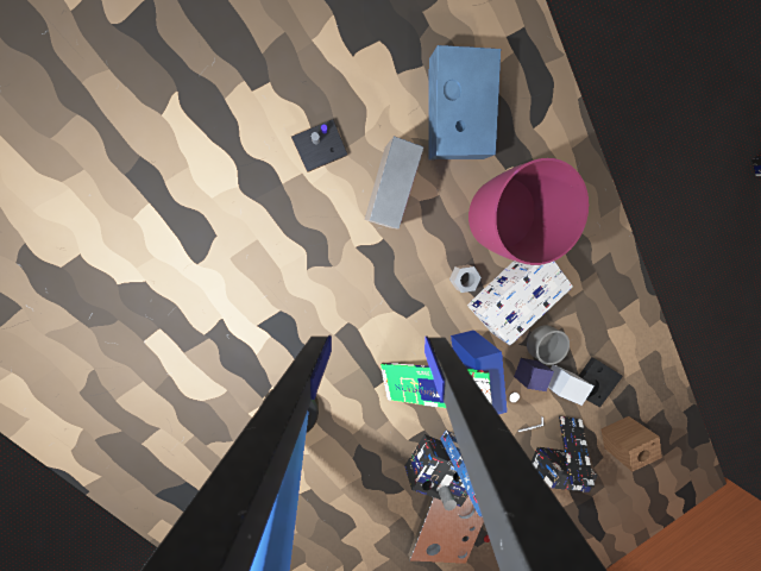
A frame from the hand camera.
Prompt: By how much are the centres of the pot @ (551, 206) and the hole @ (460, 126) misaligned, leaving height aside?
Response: 0.146 m.

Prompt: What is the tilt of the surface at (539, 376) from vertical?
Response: 89 degrees.

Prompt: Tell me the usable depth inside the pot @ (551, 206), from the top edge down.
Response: 0.090 m.

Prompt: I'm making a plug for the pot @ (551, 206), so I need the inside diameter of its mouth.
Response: 0.127 m.

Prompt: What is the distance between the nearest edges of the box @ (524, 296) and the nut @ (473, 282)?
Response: 0.020 m.

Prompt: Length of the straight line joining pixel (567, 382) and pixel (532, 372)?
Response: 0.069 m.

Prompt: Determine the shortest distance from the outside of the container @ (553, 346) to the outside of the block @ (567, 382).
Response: 0.023 m.

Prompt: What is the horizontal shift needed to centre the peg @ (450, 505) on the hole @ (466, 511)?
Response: 0.123 m.

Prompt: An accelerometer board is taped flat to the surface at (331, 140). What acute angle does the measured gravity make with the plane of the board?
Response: 90 degrees.

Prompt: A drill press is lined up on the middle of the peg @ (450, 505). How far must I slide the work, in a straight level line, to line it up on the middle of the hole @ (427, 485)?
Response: 0.034 m.

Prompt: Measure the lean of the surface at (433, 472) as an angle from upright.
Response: 90 degrees.

